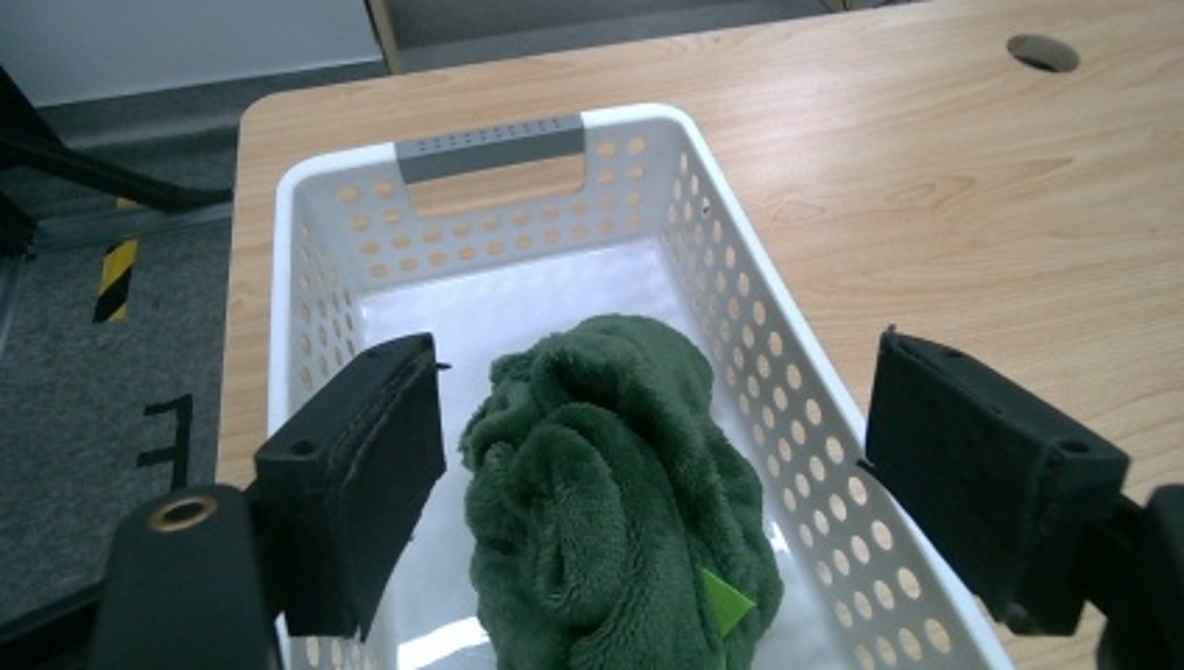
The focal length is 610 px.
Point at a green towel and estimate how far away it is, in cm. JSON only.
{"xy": [615, 495], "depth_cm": 14.8}
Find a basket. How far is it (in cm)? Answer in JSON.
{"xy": [490, 274], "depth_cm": 30.5}
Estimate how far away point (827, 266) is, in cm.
31.6
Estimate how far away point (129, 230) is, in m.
1.12
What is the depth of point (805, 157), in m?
0.36
